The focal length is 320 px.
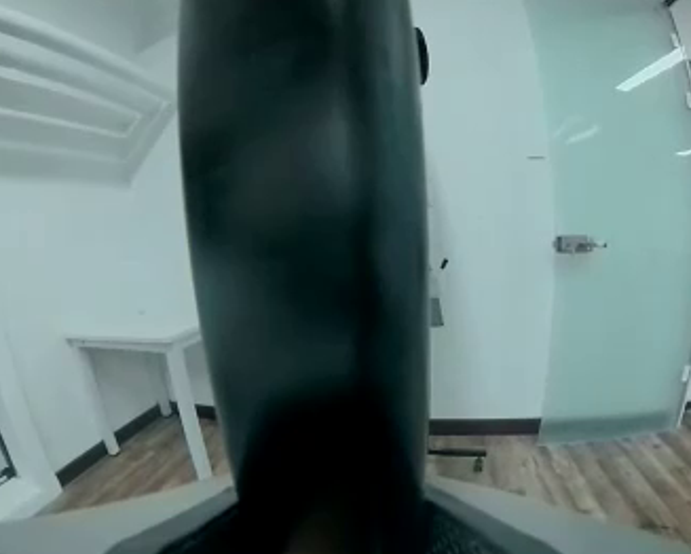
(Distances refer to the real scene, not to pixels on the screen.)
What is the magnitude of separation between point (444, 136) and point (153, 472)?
7.395ft

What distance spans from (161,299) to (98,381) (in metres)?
0.641

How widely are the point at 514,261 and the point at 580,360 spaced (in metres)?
0.610

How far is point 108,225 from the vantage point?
1.709 meters

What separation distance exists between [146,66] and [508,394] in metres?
2.975

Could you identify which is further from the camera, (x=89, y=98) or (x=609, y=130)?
(x=89, y=98)

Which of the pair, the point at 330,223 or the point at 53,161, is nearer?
the point at 330,223

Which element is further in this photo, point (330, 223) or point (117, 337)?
point (117, 337)

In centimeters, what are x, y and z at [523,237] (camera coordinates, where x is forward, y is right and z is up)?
(139.1, 82.5, 19.5)

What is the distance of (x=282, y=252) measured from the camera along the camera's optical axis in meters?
0.062

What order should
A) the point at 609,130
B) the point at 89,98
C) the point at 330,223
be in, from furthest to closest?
the point at 89,98, the point at 609,130, the point at 330,223

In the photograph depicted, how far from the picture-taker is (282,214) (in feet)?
0.204

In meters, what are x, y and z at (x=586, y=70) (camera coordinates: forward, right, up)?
(1.222, 1.156, 1.026)

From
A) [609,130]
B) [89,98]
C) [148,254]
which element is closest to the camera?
[609,130]

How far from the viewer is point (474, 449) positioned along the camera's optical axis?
56.45 inches

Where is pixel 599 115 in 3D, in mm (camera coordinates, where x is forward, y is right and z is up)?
(1233, 1196, 797)

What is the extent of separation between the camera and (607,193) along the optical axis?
1.260 metres

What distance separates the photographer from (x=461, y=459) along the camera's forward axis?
1.364 meters

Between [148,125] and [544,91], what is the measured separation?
2231 mm

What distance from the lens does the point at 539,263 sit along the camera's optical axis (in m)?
1.381

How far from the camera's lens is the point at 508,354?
1462mm

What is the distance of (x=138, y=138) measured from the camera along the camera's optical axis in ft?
5.931

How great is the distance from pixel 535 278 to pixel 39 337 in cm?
245.1
